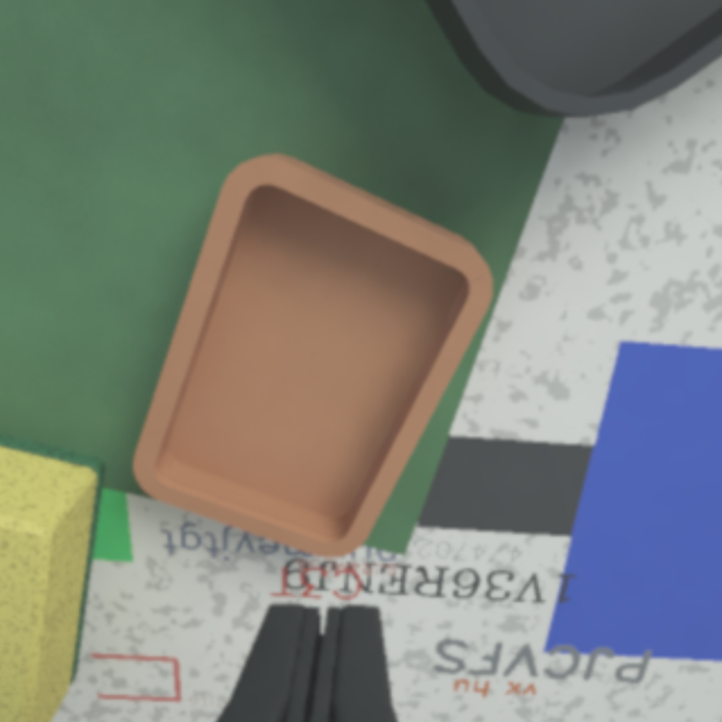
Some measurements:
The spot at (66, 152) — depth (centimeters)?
17.5 cm

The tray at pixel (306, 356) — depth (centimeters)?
19.0 cm

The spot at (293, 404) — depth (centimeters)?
19.5 cm

